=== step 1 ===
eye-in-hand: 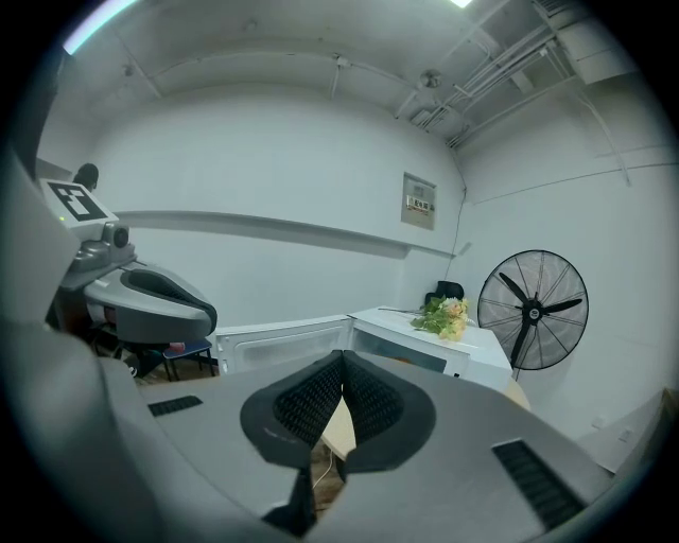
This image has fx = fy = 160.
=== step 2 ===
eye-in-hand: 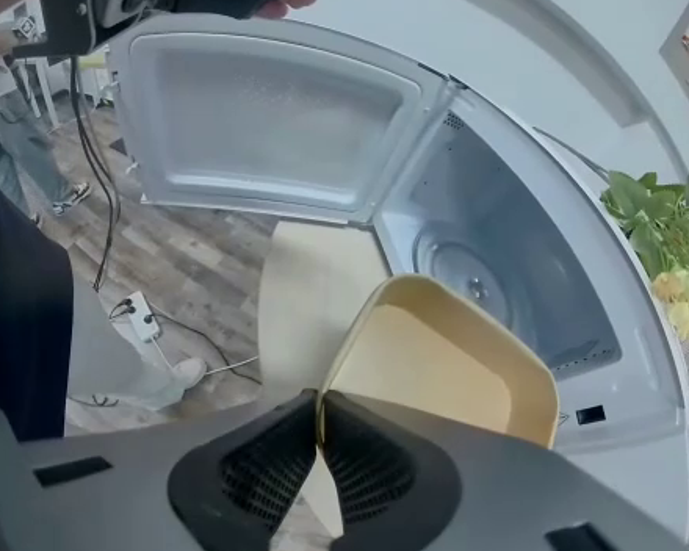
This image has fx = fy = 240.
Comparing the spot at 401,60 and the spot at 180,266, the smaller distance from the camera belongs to the spot at 401,60.
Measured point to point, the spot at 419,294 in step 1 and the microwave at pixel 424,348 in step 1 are 4.9 ft apart.
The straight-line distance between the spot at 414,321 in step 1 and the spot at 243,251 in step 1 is 4.4 ft.
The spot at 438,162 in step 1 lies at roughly 5.2 ft from the camera.
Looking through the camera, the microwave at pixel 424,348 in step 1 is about 1.1 ft away.
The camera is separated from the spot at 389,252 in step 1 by 5.3 ft.
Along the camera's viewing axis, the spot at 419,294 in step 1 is 5.5 ft out.
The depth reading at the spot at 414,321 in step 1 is 1.3 ft.
